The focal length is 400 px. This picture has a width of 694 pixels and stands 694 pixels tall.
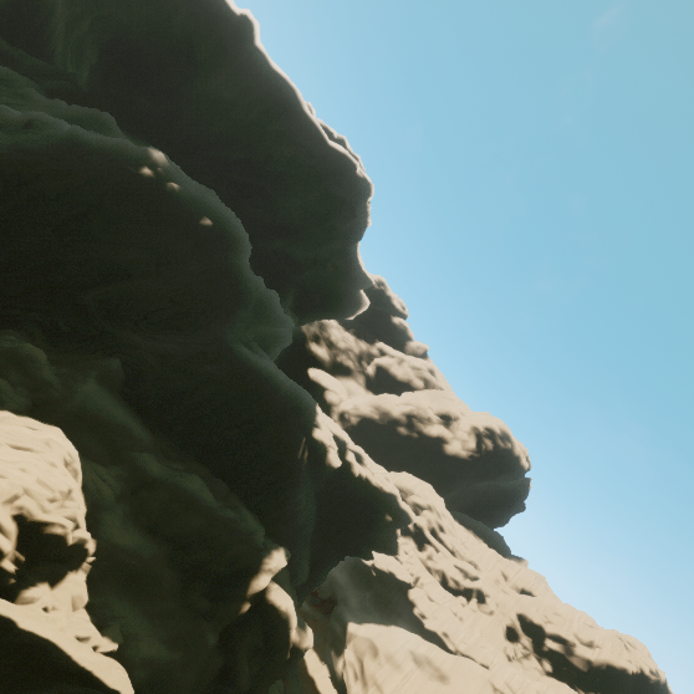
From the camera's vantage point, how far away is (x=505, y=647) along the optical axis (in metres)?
44.8

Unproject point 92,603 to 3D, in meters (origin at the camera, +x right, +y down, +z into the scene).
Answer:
(-9.84, 9.98, 15.37)

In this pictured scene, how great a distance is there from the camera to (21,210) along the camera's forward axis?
73.4ft

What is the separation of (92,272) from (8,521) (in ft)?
59.5

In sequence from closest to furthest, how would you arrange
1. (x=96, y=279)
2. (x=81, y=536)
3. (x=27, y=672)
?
(x=27, y=672), (x=81, y=536), (x=96, y=279)

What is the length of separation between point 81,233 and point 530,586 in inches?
2879

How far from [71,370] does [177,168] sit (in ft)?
49.8

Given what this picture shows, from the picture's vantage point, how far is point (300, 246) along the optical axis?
172ft

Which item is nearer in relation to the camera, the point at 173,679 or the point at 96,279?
the point at 173,679

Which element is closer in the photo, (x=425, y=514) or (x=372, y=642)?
(x=372, y=642)

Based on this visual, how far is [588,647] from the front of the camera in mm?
47143

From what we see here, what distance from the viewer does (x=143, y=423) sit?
85.6 ft

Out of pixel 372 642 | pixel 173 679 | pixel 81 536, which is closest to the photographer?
pixel 81 536

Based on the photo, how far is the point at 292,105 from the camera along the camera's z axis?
44.0 metres

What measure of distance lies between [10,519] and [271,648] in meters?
18.5

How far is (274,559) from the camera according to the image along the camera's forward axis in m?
25.5

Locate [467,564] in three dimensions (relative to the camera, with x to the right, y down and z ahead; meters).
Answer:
(17.54, 31.77, 55.99)

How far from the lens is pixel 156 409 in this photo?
27.3m

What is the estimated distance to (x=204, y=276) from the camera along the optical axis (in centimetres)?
2794

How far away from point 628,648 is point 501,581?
17300mm

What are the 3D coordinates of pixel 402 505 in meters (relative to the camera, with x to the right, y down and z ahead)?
(5.78, 16.57, 40.47)

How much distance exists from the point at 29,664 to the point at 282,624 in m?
15.2

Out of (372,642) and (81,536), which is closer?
(81,536)
